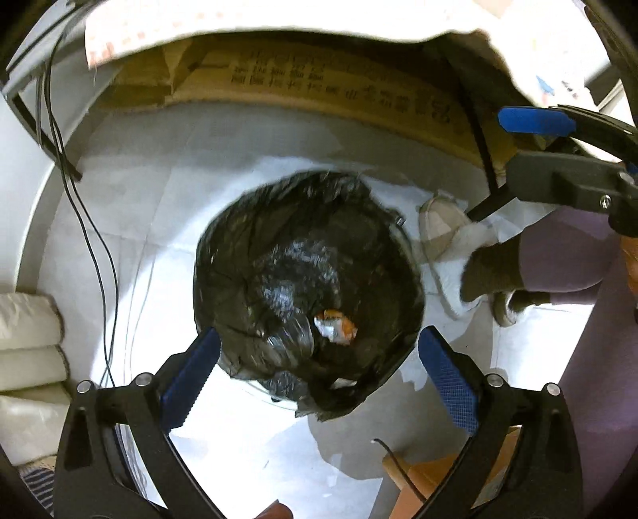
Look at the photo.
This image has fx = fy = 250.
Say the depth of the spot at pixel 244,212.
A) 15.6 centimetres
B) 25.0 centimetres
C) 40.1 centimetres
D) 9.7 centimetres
B
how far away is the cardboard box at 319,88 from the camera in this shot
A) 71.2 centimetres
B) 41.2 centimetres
B
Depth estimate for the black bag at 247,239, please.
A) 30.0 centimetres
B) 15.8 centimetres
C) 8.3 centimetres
A
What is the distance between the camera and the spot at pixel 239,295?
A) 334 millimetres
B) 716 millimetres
A
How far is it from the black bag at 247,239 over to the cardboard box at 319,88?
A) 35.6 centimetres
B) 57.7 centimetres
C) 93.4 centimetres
A
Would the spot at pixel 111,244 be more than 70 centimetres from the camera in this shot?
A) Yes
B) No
B
